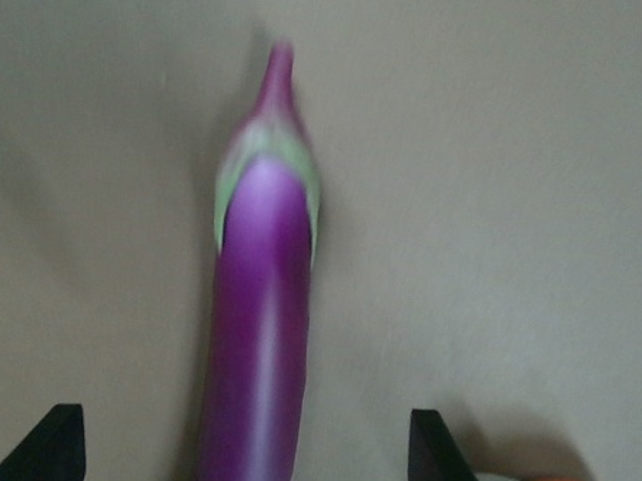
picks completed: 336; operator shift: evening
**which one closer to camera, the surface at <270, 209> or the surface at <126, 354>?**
surface at <270, 209>

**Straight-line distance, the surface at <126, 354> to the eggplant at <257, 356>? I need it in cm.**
6.9

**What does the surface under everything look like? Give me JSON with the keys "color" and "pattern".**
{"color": "beige-grey", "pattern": "plain"}

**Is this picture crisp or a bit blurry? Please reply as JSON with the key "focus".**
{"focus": "a bit blurry"}

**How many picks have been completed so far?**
336 picks

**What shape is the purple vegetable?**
It is long and slender, narrowing to a thin stem at the top.

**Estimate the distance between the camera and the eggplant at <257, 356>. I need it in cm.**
18.8

